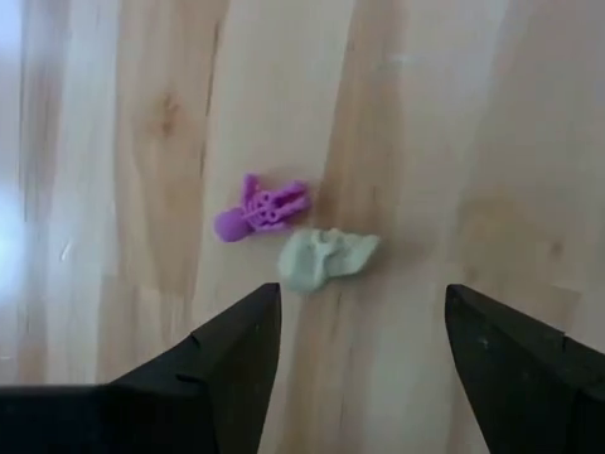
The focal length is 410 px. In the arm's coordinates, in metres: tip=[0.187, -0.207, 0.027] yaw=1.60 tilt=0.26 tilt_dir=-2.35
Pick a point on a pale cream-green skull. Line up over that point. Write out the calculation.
Pale cream-green skull: pixel (325, 254)
Going straight down, the gripper lands at: (374, 268)
Gap right in the picture ≈ -0.016 m
Gap up in the picture ≈ 0.006 m
Picture right, in the arm's axes = (cos(yaw), sin(yaw)) = (cos(1.60), sin(1.60)) = (-0.029, 1.000)
Picture up, in the arm's axes = (-sin(yaw), cos(yaw)) = (-1.000, -0.029)
Move = gap right × picture right + gap up × picture up = -0.016 × (-0.029, 1.000) + 0.006 × (-1.000, -0.029) = (-0.006, -0.016) m
Goal = tip + move = (0.187, -0.207) + (-0.006, -0.016) = (0.181, -0.223) m
Length of the move = √((-0.006)² + (-0.016)²) = 0.017 m
Lined up before moving (within 0.02 m)? 0.017 < 0.02, so yes
